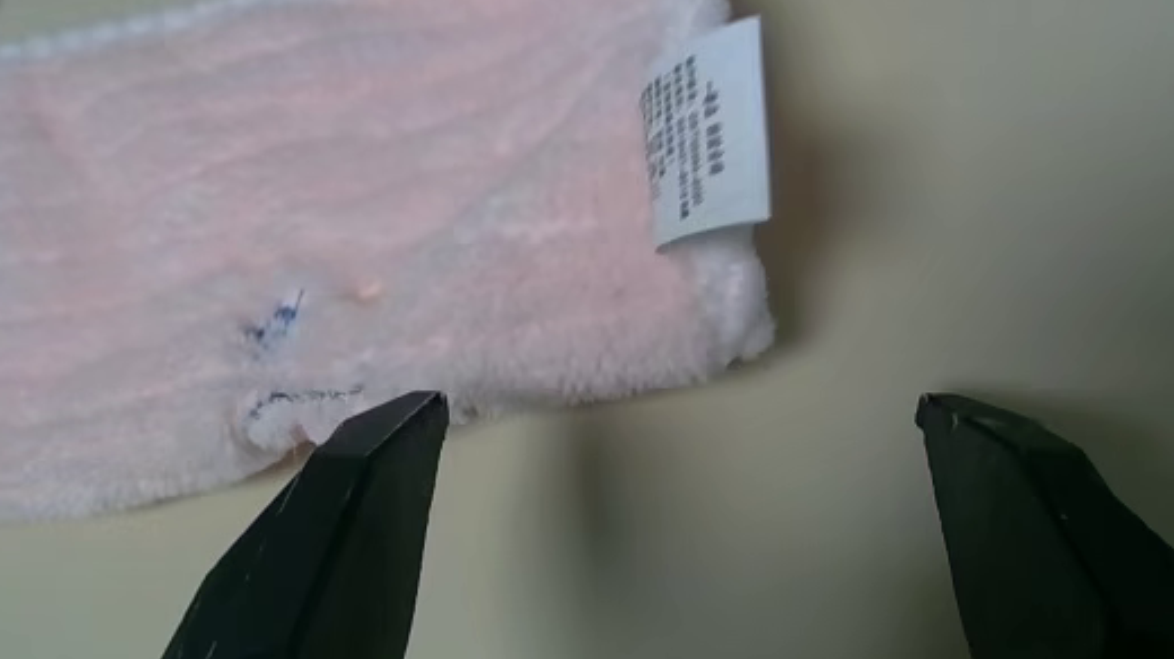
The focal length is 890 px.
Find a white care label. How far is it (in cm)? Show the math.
Pixel: (703, 132)
Edges: (699, 36), (712, 232)
Size in pixels = √((712 − 699)² + (232 − 36)²) = 196 px
Real size ≈ 3.1 cm
Depth = focal length × real size ÷ size in pixels = 890 × 3.1 ÷ 196 = 14.1 cm
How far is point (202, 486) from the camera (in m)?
0.172
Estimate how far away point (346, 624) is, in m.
0.086
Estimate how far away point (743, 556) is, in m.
0.138
